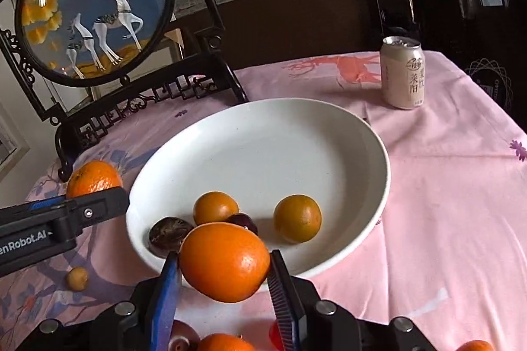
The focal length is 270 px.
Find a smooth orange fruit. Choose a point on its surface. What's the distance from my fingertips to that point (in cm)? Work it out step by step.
Where the fingertips would meet: at (228, 264), depth ≈ 12.9 cm
Smooth orange fruit: at (224, 260), depth ≈ 10.6 cm
Ahead = object depth - fingertip depth = 10.6 - 12.9 = -2.3 cm
Right of the fingertips ≈ -0.2 cm
Down from the fingertips ≈ -0.8 cm
Distance = √(ahead² + right² + down²) = √((-2.3)² + (-0.2)² + (-0.8)²) = 2.4 cm
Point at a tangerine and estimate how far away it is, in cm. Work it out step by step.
Position in the image: (214, 206)
Edge pixels: (192, 210), (236, 203)
Span in pixels = √((236 - 192)² + (210 - 203)²) = 45 px
Physical span ≈ 3.8 cm
Distance = focal length · physical span / span in pixels = 270 · 3.8 / 45 = 22.8 cm
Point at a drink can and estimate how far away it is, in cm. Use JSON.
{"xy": [401, 54], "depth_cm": 24.1}
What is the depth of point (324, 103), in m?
0.28
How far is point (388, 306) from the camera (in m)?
0.14
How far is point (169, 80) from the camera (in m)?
0.45
